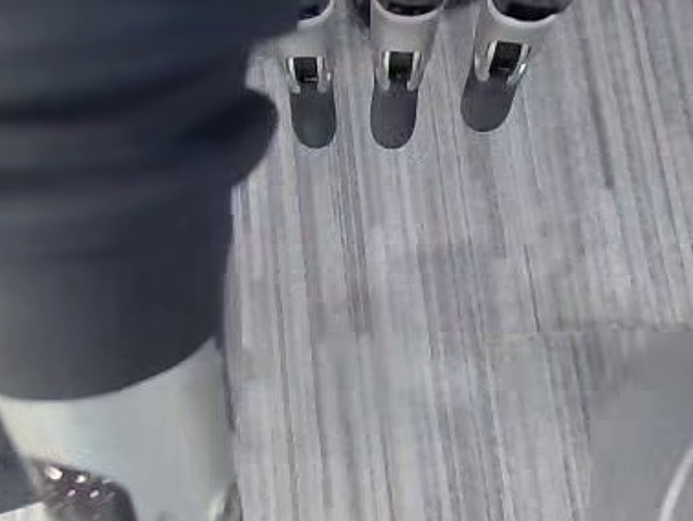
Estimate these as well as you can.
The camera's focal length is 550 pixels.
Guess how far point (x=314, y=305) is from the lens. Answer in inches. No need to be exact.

Roughly 28 in.

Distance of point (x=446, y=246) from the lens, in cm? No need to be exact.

64 cm from the camera.

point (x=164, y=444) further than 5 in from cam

No

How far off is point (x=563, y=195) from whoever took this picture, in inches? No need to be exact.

It's 23 in away.

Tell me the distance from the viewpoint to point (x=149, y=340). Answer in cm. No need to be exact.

Somewhere near 5 cm.

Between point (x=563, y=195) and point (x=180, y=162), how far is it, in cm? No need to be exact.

Just about 60 cm.

